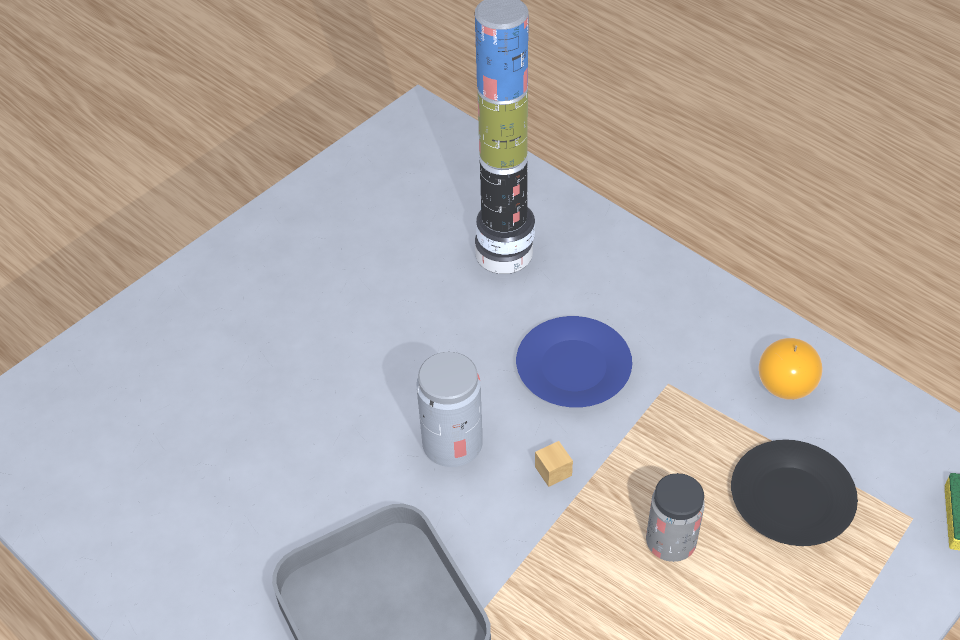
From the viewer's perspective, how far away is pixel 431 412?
158.2cm

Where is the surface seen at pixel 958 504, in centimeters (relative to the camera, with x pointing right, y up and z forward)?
(58.9, -22.7, 158.4)

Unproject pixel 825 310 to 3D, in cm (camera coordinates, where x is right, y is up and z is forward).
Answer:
(71.9, 2.0, 267.9)

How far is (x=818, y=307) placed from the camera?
2684mm

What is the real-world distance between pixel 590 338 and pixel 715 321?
0.182m

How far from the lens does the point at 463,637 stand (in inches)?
59.67

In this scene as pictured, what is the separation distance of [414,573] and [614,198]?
1.503m

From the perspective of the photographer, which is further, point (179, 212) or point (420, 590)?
point (179, 212)

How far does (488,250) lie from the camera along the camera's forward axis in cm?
186.1

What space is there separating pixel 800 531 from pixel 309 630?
611mm

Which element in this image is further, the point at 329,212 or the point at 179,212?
the point at 179,212

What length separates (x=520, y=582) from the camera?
61.55 inches

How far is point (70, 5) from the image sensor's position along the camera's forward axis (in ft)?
11.178

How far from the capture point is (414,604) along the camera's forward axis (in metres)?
1.544

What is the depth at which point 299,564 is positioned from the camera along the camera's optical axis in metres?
1.574

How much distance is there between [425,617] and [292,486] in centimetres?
25.8

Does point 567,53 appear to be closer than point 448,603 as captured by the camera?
No

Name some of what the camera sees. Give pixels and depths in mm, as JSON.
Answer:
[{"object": "jar", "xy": [450, 409], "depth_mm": 1568}]
